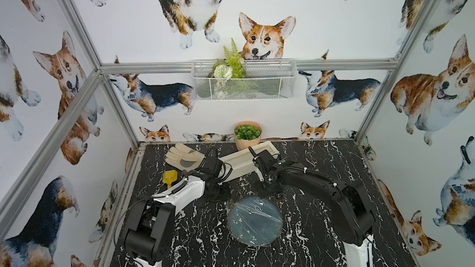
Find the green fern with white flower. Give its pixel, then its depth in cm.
(230, 66), 83.5 cm
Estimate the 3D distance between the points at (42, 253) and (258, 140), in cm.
86.1
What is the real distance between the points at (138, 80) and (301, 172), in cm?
79.1
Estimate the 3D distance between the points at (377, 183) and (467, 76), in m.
0.561
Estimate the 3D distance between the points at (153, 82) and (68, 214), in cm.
59.8
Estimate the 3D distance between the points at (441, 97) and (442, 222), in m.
0.418
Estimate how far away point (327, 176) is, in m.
0.603
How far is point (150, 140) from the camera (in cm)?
126.3
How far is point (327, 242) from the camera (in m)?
0.898
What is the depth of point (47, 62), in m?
0.697
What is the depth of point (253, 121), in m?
1.208
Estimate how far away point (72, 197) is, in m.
0.783
